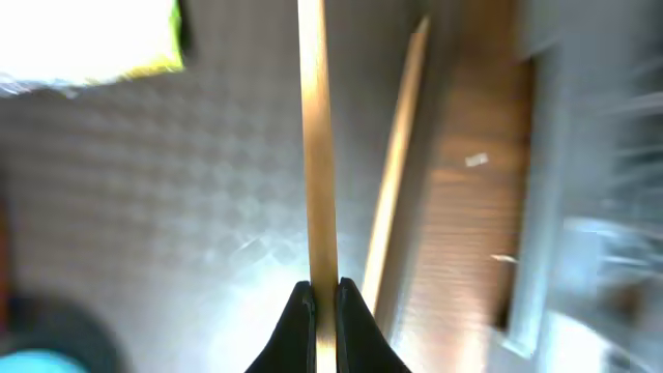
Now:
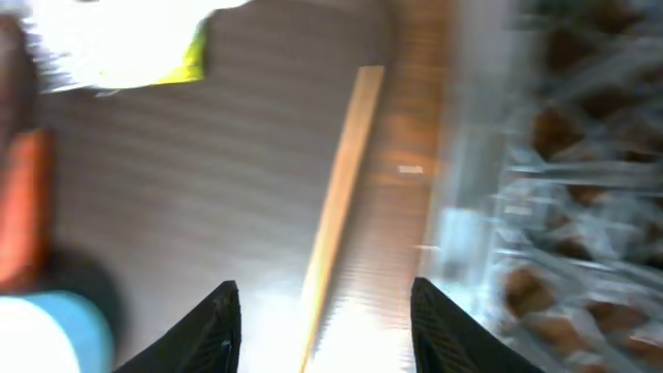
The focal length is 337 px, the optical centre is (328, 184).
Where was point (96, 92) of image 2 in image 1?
[65, 93]
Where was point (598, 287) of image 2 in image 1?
out of view
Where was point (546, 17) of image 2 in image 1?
out of view
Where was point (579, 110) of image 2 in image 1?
out of view
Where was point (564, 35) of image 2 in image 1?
out of view
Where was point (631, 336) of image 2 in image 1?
out of view
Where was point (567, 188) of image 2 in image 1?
out of view
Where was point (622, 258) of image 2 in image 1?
out of view
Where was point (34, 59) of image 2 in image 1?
out of view
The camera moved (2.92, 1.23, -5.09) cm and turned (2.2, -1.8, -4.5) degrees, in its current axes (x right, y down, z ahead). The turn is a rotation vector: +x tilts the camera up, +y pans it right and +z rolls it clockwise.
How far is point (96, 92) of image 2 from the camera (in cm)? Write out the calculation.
Match in image 1: (65, 93)
Lens distortion: small
Corrected for the turn = (65, 93) rotated by (-2.2, 1.8, 4.5) degrees = (91, 89)
Parallax in x = 91 - 96 = -5 px, too small to triangulate
Estimated depth: about 27.8 cm
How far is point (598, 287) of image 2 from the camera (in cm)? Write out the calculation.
Match in image 1: out of view, so can't triangulate
Estimated depth: about 22.2 cm
